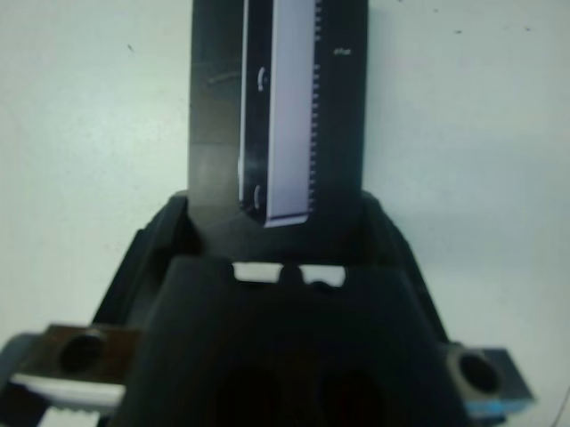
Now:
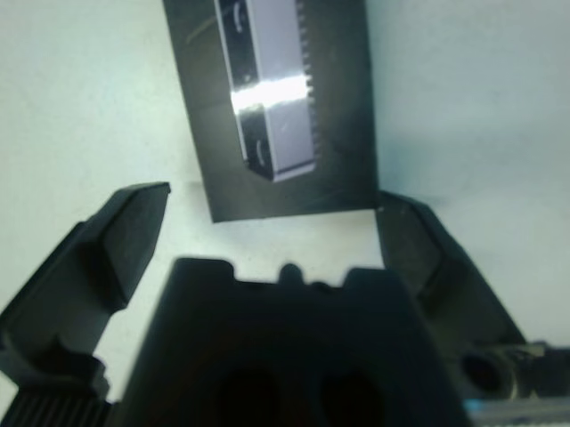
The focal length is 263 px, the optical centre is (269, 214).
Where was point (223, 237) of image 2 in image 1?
hidden
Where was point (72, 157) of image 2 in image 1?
[51, 189]
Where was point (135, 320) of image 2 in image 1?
hidden
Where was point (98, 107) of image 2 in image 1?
[93, 146]
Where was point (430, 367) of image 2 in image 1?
on the gripper
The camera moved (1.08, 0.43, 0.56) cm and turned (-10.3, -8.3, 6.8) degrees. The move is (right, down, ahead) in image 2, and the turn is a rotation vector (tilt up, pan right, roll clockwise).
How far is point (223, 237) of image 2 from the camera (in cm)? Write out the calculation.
In image 1: hidden, so can't triangulate
Estimated depth ≈ 14.0 cm
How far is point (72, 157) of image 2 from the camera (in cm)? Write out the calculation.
In image 1: (51, 189)
Lens distortion: small
Corrected for the turn = (51, 189) rotated by (10.3, 8.3, -6.8) degrees = (101, 167)
Parallax in x = 101 − 72 = 29 px
Pixels from centre = 101 − 269 = -168 px
Depth = (focal length × move right − pixels from centre × move ahead) / parallax = (263 × 1.08 − (-168) × 0.56) / 29 = (284.04 − (-94.08)) / 29 = 378.12 / 29 = 13.0 cm
